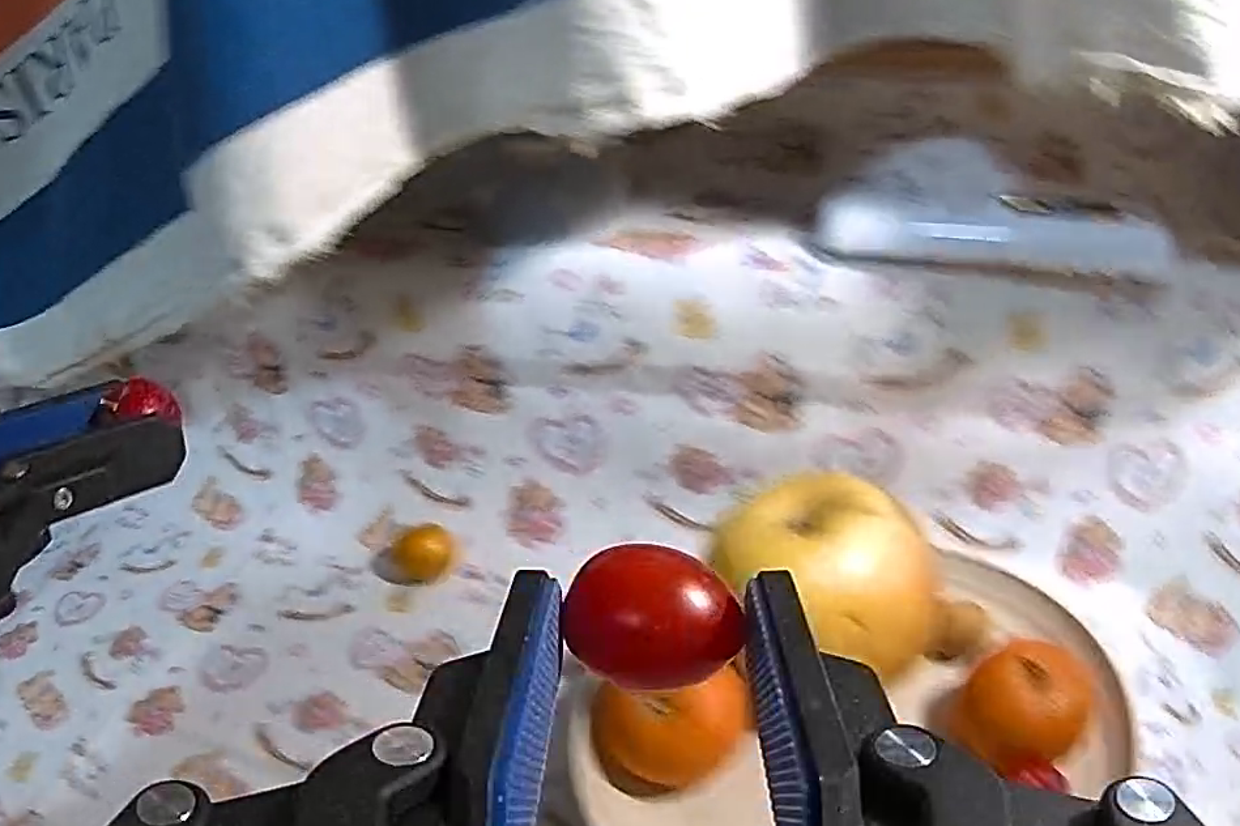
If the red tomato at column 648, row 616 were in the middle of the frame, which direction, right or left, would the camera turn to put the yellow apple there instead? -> right
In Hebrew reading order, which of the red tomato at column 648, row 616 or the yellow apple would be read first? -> the yellow apple
